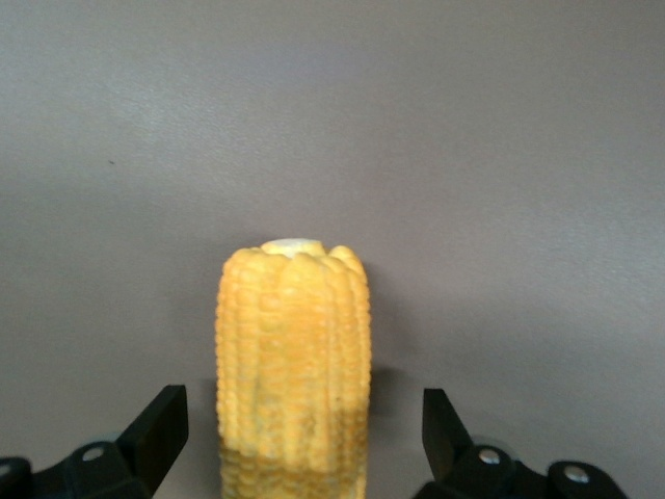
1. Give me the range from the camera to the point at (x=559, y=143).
It's about 0.154 m away.
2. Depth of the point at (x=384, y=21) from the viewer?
I'd say 0.155 m.
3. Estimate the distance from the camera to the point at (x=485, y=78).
Estimated at 0.154 m.
